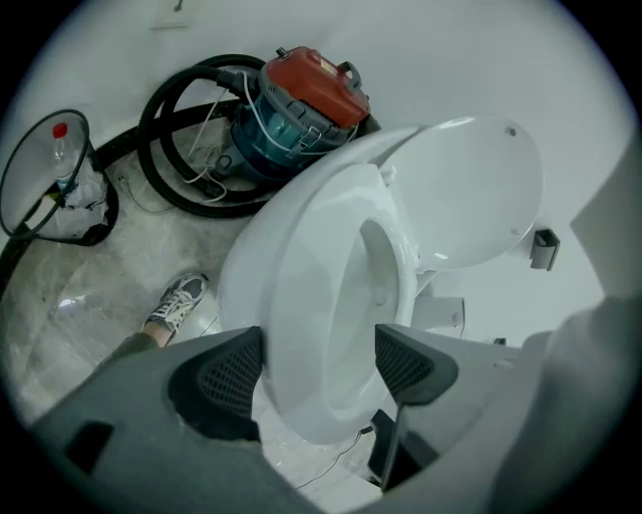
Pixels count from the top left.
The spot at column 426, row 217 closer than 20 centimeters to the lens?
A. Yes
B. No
B
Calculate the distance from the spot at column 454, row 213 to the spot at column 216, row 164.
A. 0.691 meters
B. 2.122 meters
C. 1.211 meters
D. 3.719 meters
A
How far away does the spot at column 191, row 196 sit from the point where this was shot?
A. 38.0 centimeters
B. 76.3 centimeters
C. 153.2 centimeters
A
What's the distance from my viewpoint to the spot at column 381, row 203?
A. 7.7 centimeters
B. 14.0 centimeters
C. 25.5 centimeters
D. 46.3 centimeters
C
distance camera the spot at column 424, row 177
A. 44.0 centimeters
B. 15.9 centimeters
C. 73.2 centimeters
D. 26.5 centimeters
D
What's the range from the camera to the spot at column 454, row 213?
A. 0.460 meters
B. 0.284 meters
B
